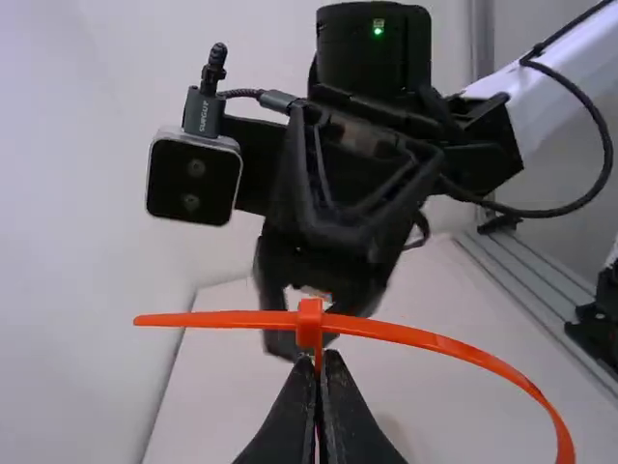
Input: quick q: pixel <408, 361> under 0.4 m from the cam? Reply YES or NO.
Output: NO
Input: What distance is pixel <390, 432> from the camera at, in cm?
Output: approx. 52.6 cm
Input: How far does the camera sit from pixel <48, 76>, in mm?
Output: approx. 613 mm
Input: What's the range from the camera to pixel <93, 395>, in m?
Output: approx. 0.525 m
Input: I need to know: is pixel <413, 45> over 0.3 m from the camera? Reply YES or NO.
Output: NO
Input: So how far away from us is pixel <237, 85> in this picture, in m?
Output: approx. 0.818 m
